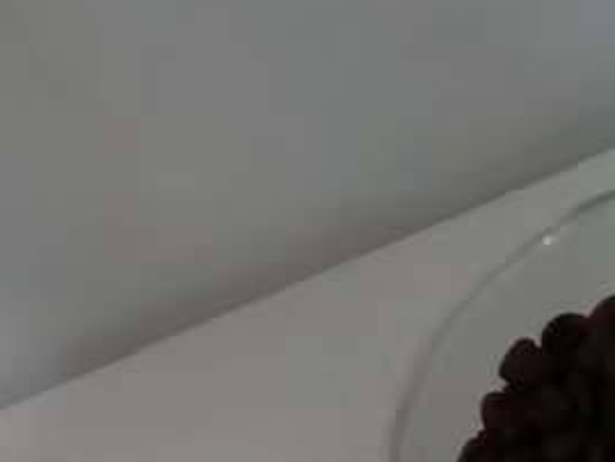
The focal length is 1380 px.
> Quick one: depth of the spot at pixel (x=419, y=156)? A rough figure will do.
Close to 471 mm.
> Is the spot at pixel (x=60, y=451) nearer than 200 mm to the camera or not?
No
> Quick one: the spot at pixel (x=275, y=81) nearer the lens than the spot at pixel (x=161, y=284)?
Yes
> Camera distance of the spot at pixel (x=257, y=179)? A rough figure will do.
About 498 mm.
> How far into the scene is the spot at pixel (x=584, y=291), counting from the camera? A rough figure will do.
Its depth is about 280 mm.
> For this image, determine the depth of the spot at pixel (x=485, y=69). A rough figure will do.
Roughly 442 mm.
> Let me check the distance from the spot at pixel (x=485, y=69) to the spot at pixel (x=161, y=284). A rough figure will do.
roughly 173 mm
